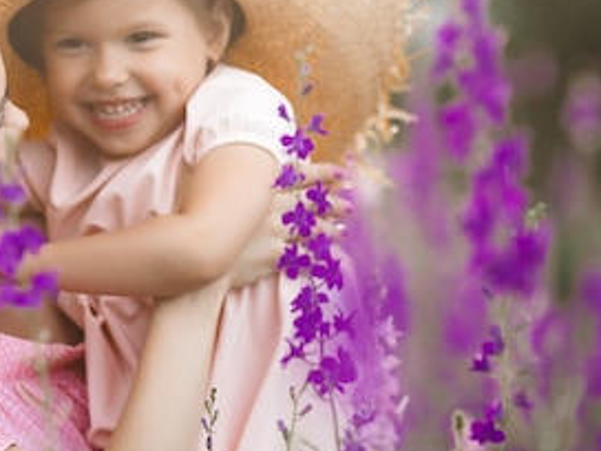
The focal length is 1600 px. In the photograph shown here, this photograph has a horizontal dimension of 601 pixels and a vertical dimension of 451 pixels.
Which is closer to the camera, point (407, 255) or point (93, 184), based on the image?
point (93, 184)

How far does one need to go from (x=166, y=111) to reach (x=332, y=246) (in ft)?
0.87

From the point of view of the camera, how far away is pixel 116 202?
1.99 m

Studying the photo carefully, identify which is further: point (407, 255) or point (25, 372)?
point (407, 255)

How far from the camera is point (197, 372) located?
1.82 meters

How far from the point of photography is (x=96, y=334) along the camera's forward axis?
6.50 ft

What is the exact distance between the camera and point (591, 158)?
28.1 ft

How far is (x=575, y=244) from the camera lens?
5977 mm

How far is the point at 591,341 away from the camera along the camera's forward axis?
430 centimetres

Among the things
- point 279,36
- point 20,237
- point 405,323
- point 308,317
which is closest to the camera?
point 20,237

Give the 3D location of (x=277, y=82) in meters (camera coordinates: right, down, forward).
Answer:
(-0.03, -0.19, 2.17)

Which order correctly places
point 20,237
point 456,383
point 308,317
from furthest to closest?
1. point 456,383
2. point 308,317
3. point 20,237

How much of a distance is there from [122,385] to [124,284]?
0.19 metres

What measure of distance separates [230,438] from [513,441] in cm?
141

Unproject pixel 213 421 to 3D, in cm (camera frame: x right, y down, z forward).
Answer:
(-9, 21, 168)

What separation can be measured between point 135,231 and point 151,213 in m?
0.13

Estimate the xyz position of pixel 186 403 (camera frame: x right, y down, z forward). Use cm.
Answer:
(-13, 20, 180)

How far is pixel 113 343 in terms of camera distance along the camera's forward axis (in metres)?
1.99

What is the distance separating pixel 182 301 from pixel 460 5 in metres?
0.80

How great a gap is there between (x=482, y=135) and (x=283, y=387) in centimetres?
67

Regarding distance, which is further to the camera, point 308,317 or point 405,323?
point 405,323

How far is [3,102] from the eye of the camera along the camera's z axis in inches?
73.2

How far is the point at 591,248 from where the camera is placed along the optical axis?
19.1 ft
